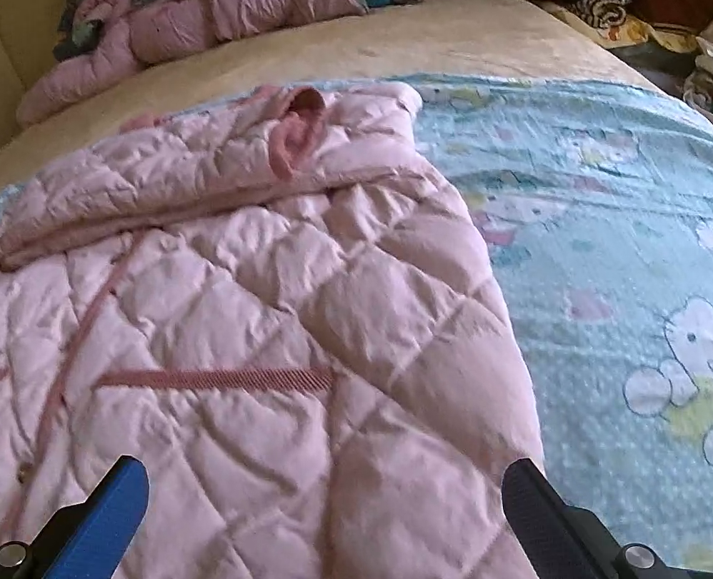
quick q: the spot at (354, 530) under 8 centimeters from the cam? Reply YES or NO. NO.
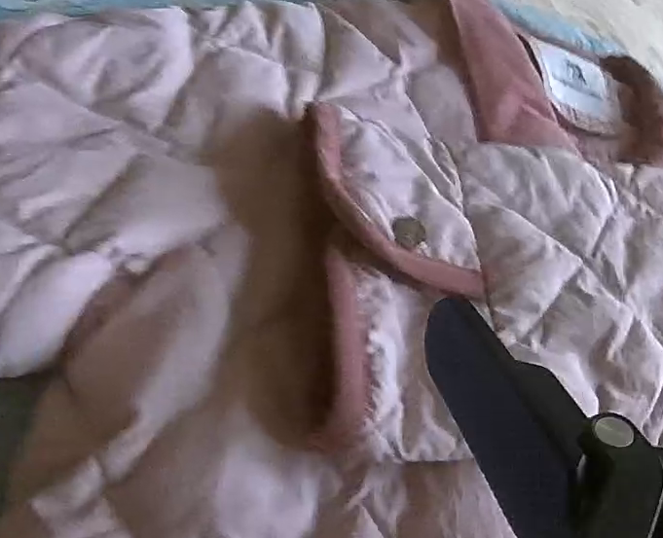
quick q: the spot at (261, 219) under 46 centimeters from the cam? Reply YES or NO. YES.
